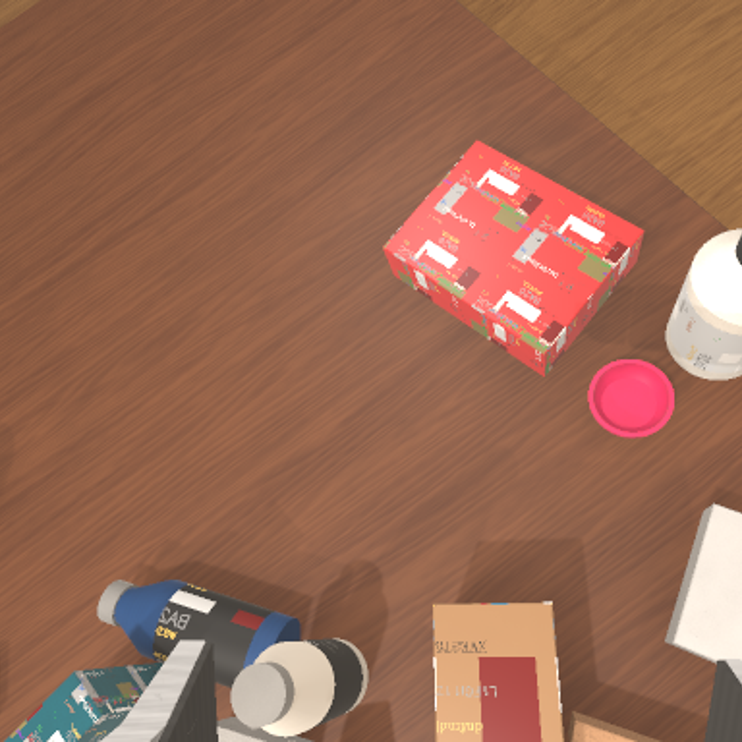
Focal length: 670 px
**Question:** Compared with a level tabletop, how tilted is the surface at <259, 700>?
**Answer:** 0 degrees

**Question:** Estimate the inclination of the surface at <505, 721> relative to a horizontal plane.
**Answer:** 0 degrees

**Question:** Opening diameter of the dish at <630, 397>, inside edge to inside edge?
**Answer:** 5.2 centimetres

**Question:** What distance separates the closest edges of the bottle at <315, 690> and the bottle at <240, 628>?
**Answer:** 0.6 centimetres

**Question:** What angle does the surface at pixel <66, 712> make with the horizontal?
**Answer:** 0 degrees

